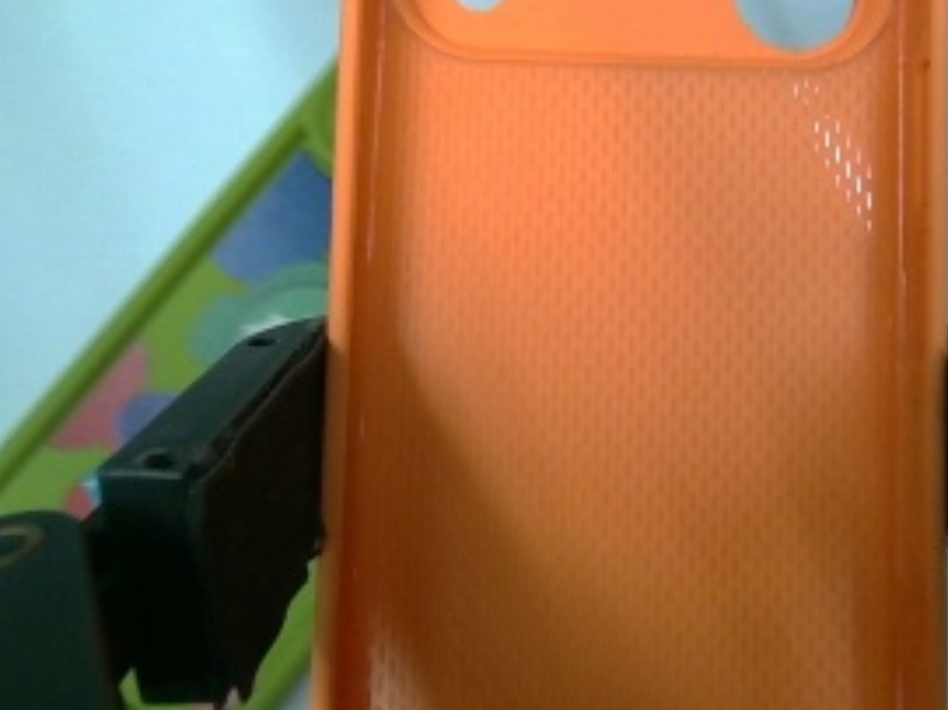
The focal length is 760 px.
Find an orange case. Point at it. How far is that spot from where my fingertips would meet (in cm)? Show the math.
Where the fingertips would meet: at (612, 348), depth ≈ 11.2 cm
Orange case: at (638, 421), depth ≈ 8.8 cm
Forward = object depth − fingertip depth = 8.8 − 11.2 = -2.4 cm
Right of the fingertips ≈ 0.1 cm
Down from the fingertips ≈ 0.7 cm
Total distance = √(forward² + right² + down²) = √((-2.4)² + 0.1² + 0.7²) = 2.5 cm
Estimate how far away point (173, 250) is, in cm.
15.5
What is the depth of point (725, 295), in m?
0.089
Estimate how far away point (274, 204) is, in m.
0.156
